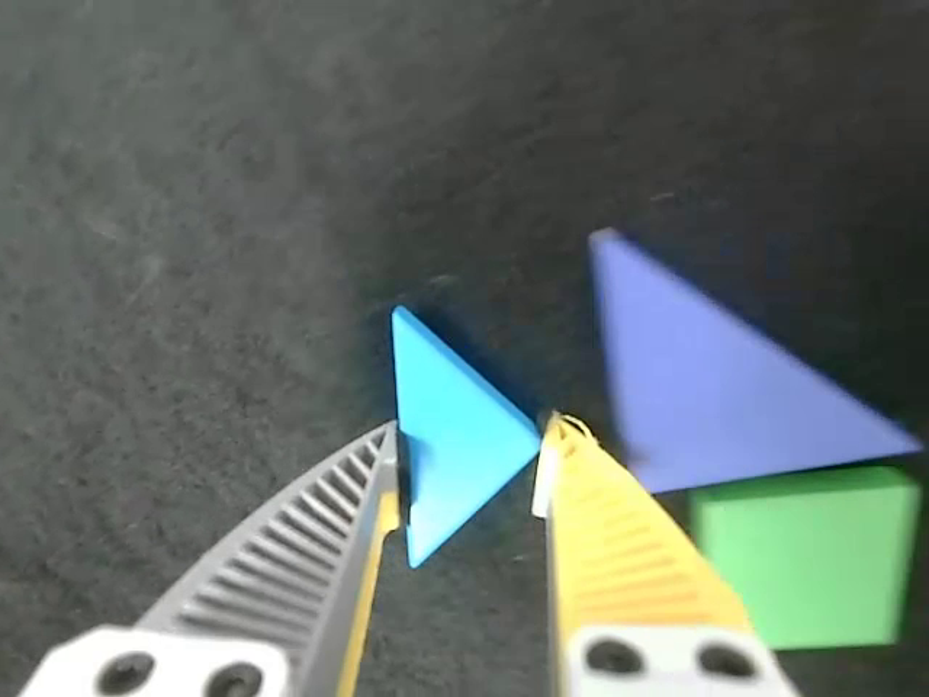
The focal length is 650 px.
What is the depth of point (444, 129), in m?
0.110
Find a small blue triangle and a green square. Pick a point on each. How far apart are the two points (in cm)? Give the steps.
Small blue triangle: at (452, 421), depth ≈ 11.8 cm
Green square: at (806, 558), depth ≈ 12.4 cm
Gap across the image ≈ 7.1 cm
Depth gap = 12.4 − 11.8 = 0.6 cm
Straight-line distance = √(gap across the image² + depth gap²) = √(7.1² + 0.6²) = 7.1 cm
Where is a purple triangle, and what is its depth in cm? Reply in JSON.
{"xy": [697, 384], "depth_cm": 11.6}
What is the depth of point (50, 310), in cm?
12.9
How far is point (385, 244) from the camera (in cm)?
11.8
